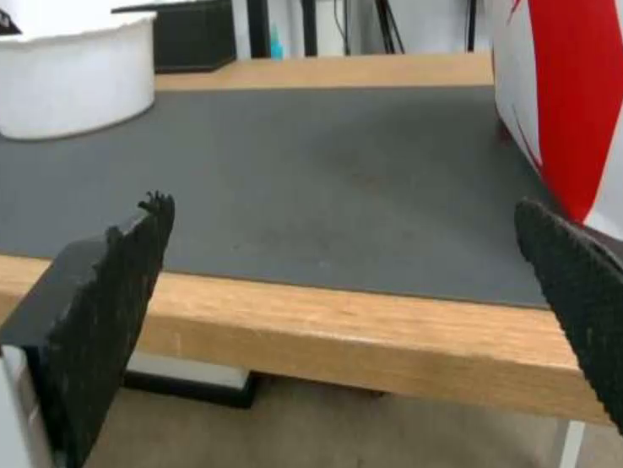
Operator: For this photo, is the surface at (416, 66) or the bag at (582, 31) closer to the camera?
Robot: The bag at (582, 31)
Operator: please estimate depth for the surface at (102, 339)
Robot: 8.9 cm
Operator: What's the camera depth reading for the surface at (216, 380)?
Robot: 123.5 cm
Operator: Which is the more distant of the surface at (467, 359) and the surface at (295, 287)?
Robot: The surface at (295, 287)
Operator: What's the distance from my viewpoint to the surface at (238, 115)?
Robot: 52.3 cm
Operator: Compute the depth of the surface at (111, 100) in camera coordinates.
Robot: 50.5 cm
